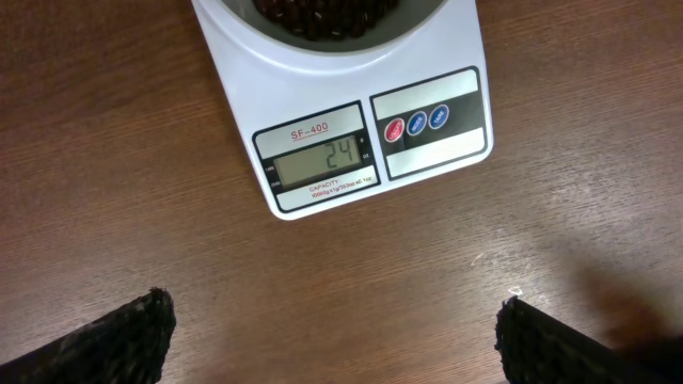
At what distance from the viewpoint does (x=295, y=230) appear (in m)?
0.25

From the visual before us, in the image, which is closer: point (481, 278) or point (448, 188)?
point (448, 188)

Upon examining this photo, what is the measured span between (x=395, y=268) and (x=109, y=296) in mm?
208

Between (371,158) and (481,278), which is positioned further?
(481,278)

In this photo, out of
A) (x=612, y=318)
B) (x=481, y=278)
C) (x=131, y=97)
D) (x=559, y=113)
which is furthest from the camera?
(x=612, y=318)

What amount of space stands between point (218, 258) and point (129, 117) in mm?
109

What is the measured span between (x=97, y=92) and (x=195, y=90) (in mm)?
60

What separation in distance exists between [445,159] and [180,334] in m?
0.23

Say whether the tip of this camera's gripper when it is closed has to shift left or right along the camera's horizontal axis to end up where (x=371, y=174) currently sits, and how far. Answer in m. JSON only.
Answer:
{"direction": "right", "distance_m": 0.020}

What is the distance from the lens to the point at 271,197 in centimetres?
22.1

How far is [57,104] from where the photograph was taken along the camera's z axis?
0.21m

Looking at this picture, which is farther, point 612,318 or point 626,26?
point 612,318

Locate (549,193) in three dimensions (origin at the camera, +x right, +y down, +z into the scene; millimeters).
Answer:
(154, 1, 257)

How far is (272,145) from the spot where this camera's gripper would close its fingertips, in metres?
0.14

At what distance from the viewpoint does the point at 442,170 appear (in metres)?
0.23

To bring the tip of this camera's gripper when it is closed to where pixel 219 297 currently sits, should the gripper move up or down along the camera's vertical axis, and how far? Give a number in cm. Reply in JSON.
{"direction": "down", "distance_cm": 4.3}

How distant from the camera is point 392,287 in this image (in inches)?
10.41

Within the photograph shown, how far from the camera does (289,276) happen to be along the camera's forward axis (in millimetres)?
255

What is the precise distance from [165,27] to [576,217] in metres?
0.32

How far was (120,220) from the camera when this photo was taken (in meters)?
0.23

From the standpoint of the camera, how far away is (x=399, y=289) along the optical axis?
0.27 meters

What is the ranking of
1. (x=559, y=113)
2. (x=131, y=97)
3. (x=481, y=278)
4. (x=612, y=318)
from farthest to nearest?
1. (x=612, y=318)
2. (x=481, y=278)
3. (x=559, y=113)
4. (x=131, y=97)

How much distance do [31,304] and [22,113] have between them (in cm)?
13.3

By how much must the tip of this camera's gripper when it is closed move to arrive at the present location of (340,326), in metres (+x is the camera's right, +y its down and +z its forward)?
(0.000, 0.071, 0.174)

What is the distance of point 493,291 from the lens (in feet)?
0.90

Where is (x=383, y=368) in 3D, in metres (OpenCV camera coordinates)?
(0.034, 0.144, 0.282)

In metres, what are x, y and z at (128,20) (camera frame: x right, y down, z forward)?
(-0.128, -0.103, 0.205)
